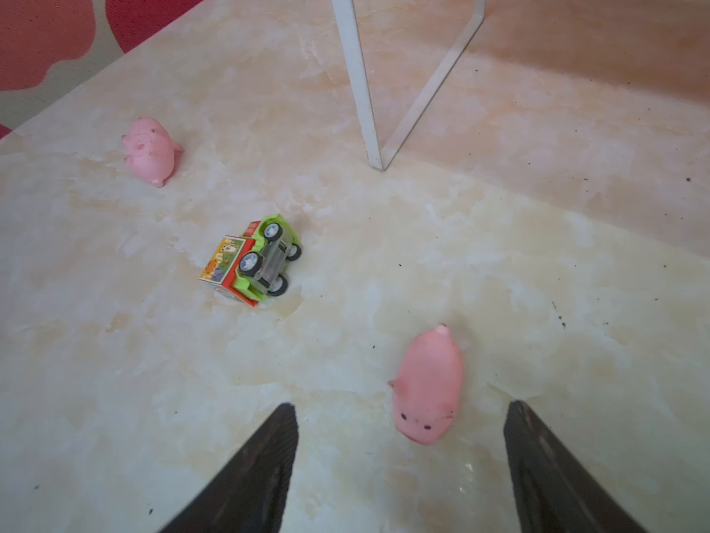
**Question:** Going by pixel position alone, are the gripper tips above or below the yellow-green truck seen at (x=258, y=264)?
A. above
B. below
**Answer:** B

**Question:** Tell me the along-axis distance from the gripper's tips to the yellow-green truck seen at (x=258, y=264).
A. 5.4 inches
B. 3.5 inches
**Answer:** B

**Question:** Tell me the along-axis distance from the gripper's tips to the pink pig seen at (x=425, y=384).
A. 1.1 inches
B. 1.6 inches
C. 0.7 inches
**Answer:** B

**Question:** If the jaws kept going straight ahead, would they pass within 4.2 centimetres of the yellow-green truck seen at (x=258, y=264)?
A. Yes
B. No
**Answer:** B

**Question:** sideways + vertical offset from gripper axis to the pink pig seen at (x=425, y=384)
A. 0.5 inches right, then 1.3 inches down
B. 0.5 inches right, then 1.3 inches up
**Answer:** A

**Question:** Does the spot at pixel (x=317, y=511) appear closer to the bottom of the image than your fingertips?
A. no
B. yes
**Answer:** B

